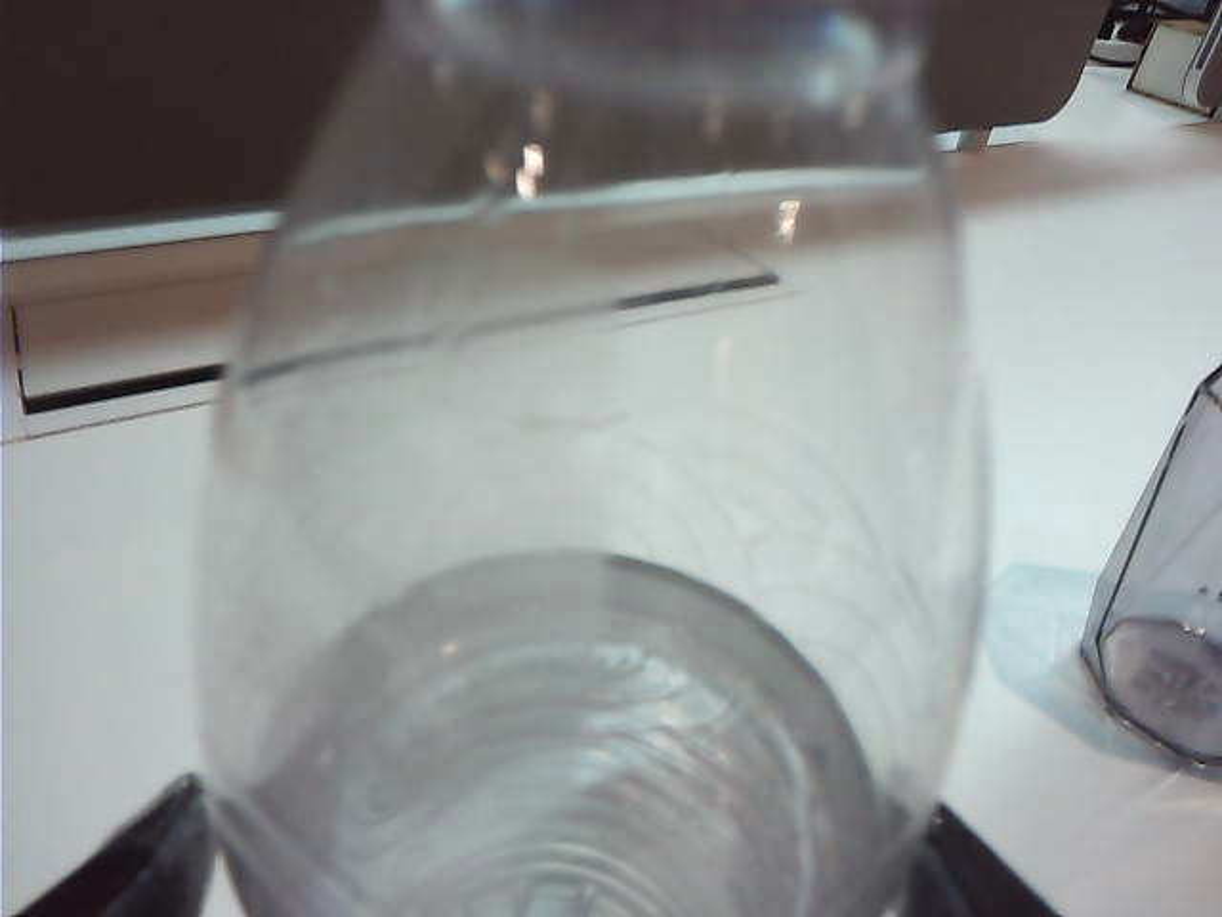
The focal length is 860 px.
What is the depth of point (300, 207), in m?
0.443
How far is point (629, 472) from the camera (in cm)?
30.7
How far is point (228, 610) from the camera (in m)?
0.257
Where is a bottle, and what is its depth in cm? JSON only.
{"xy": [594, 478], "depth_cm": 30.1}
